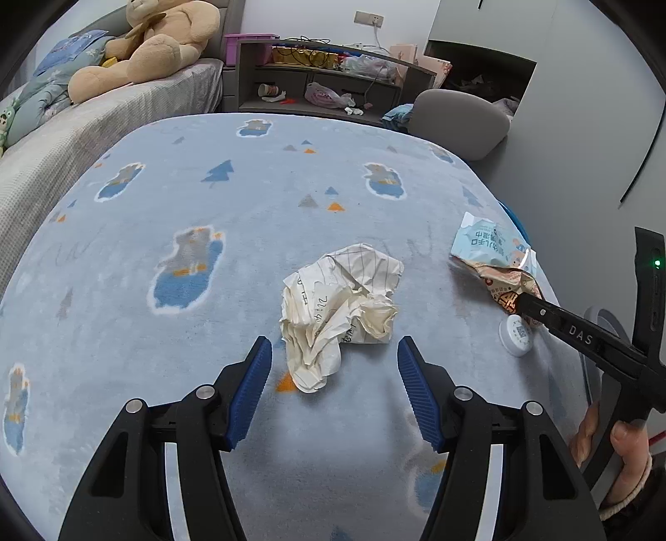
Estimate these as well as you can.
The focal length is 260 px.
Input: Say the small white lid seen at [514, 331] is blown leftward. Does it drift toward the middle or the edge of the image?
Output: The middle
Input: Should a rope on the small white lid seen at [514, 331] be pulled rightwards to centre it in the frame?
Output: No
